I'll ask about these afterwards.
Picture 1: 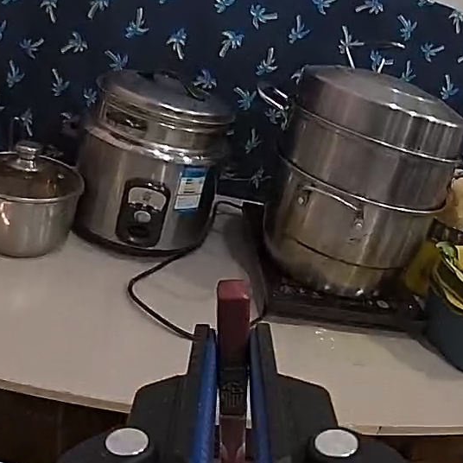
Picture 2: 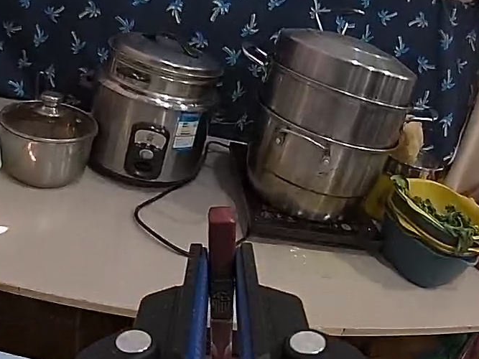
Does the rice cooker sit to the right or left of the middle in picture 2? Left.
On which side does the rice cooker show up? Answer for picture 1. Left.
